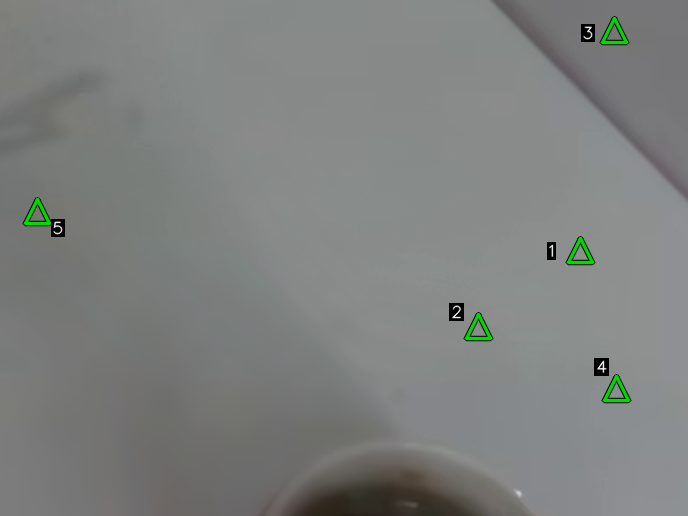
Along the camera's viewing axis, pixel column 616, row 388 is 0.47m out.
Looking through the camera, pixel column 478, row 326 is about 0.47m away.
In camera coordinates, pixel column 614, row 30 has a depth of 0.52m.
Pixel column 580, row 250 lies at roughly 0.50m from the camera.
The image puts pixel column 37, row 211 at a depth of 0.47m.
